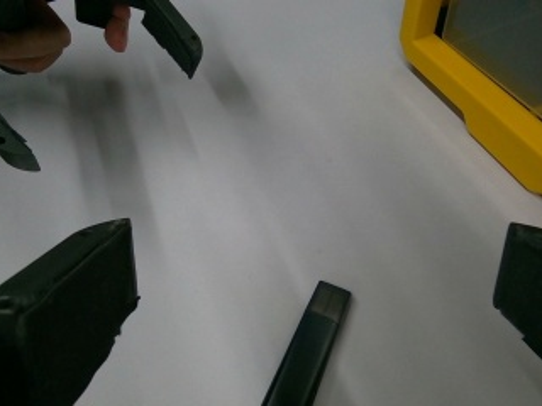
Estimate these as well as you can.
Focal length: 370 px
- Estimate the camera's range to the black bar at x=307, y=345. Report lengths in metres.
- The black bar at x=307, y=345 is at a depth of 0.153 metres.
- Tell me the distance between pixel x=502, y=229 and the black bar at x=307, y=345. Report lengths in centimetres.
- The vector from pixel x=502, y=229 to the black bar at x=307, y=345 has a length of 11.3 centimetres.
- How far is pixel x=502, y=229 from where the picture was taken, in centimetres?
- The z-distance from the camera to pixel x=502, y=229 is 17.9 centimetres.
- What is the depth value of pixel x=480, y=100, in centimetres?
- Relative to the camera, pixel x=480, y=100 sits at a depth of 19.5 centimetres.
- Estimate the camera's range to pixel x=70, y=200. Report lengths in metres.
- Pixel x=70, y=200 has a depth from the camera of 0.224 metres.
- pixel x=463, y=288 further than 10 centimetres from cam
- yep
